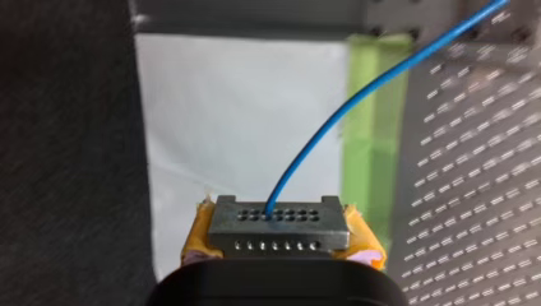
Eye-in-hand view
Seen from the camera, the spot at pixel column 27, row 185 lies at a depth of 44.3 cm.
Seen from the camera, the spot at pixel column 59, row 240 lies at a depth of 49.6 cm.
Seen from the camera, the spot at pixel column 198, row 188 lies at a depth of 50.3 cm.
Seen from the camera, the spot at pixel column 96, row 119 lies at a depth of 48.0 cm.
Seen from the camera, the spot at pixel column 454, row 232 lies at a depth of 33.8 cm.
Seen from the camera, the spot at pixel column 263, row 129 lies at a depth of 41.1 cm.
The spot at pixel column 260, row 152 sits 42.4 cm from the camera.
